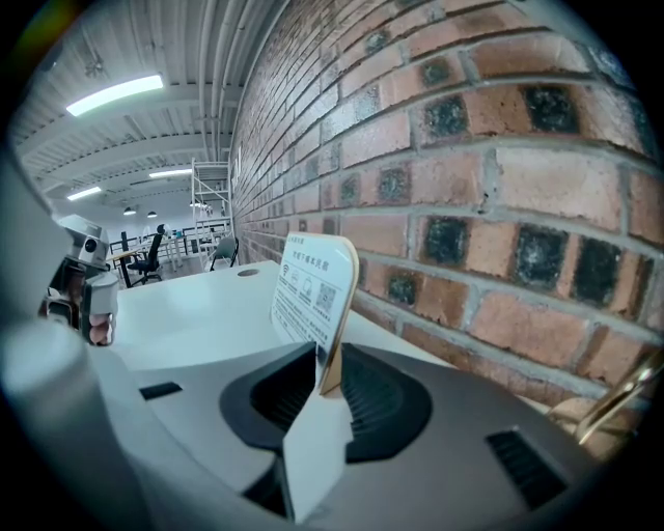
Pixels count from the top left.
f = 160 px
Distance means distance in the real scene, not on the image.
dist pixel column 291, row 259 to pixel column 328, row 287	2in
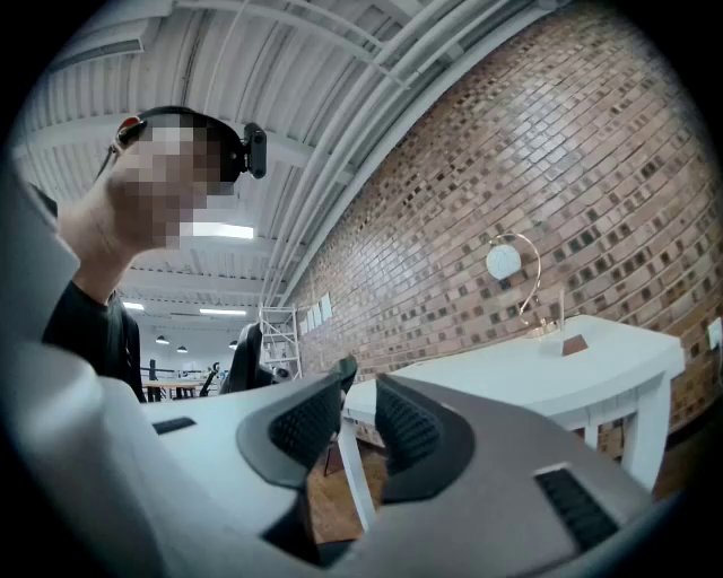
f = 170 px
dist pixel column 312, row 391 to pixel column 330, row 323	74in
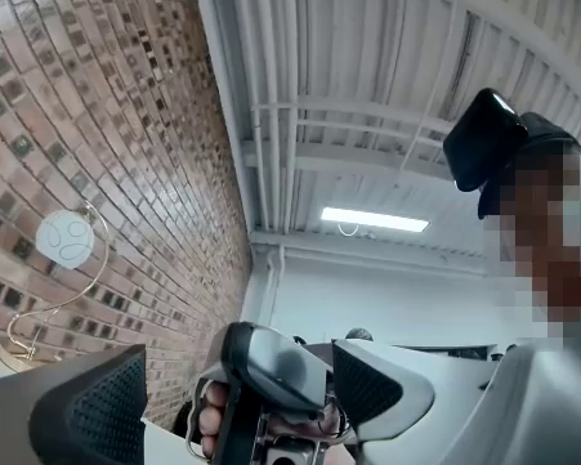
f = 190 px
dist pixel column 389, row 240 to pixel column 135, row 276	136in
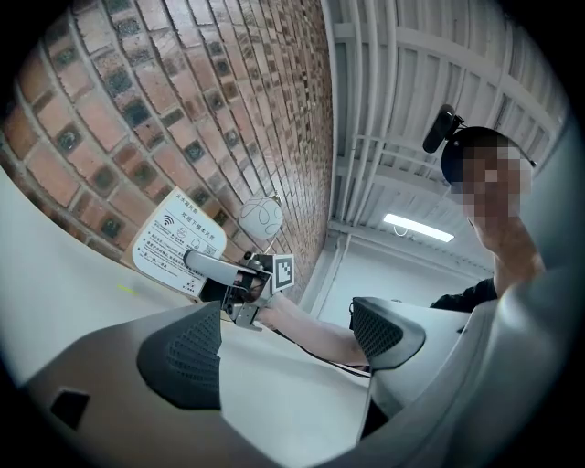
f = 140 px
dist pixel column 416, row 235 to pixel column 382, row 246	31in
